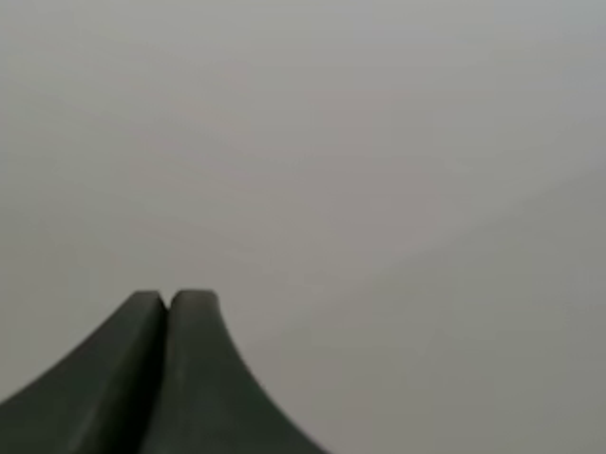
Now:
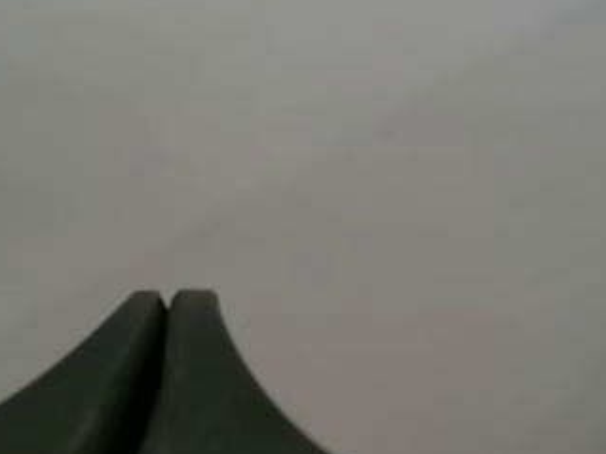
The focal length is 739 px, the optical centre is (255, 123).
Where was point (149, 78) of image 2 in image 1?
[123, 245]
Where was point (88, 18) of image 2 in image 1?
[69, 185]
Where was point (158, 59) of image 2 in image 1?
[133, 228]
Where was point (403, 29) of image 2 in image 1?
[368, 210]
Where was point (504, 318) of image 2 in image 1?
out of view
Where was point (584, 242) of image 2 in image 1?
[541, 425]
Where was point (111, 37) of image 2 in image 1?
[90, 204]
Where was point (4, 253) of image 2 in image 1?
out of view
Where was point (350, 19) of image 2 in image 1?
[318, 199]
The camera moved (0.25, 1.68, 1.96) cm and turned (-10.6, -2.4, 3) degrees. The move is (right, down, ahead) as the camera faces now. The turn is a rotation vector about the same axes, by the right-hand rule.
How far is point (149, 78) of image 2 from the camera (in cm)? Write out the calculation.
Match in image 1: (123, 245)
Lens distortion: small
Without the rotation = (123, 245) rotated by (10.6, 2.4, -3) degrees = (159, 113)
Disparity in y = 113 - 78 = 35 px
Pixels from centre = 113 - 123 = -10 px
Depth = (focal length * move down - pixels from centre * move ahead) / disparity = (739 * 1.68 - (-10) * 1.96) / 35 = (1241.52 - (-19.6)) / 35 = 1261.12 / 35 = 36.0 cm
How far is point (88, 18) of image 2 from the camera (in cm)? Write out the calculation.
Match in image 1: (69, 185)
Lens distortion: small
Without the rotation = (69, 185) rotated by (10.6, 2.4, -3) degrees = (101, 57)
Disparity in y = 57 - 18 = 39 px
Pixels from centre = 57 - 123 = -66 px
Depth = (focal length * move down - pixels from centre * move ahead) / disparity = (739 * 1.68 - (-66) * 1.96) / 39 = (1241.52 - (-129.36)) / 39 = 1370.88 / 39 = 35.2 cm
